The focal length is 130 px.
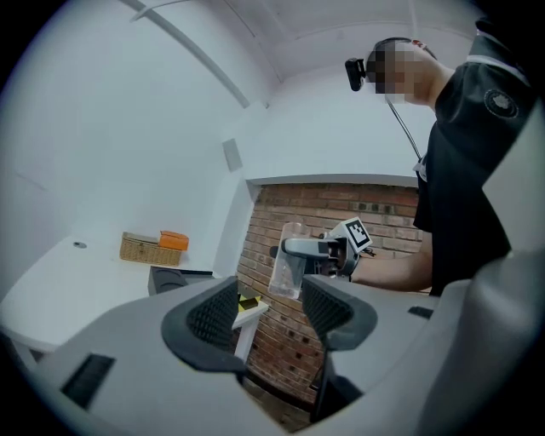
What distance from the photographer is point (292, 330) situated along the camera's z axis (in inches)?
22.30

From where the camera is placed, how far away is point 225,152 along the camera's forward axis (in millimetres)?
857

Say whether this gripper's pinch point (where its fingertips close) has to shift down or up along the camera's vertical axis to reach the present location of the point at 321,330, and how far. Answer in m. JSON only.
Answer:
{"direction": "down", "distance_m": 0.022}

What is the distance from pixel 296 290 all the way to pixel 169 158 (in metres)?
0.861

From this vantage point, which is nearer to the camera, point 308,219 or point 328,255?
point 328,255

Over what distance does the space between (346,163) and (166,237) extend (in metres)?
0.957

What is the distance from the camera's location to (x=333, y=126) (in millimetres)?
650

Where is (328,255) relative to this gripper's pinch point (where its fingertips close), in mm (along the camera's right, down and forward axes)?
(87, 12, 94)

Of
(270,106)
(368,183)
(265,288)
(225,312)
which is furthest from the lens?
(270,106)

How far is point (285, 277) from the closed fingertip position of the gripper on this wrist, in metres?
0.119

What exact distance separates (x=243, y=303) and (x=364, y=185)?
804 millimetres

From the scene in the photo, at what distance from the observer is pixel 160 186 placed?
1.847 feet

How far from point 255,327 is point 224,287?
1.932 feet

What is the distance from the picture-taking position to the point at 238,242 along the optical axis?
0.895 m

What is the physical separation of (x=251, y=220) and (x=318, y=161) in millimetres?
598

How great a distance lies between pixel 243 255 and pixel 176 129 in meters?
0.931

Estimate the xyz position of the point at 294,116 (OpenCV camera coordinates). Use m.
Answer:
(0.170, -0.801, 0.854)

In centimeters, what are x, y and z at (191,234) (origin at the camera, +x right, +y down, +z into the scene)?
(-51.9, 10.9, 73.7)

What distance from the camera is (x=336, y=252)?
0.734 ft

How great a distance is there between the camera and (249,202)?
37.18 inches

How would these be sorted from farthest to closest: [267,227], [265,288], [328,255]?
[267,227] → [265,288] → [328,255]

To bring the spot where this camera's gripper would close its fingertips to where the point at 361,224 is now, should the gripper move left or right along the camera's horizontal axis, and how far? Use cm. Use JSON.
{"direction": "right", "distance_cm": 18.2}

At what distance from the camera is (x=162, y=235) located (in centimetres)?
51.5

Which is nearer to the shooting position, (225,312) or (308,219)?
(225,312)

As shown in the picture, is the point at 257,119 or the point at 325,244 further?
the point at 257,119

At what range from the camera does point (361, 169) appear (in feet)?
1.674

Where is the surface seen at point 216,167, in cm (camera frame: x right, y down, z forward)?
(-39.6, -35.6, 83.4)
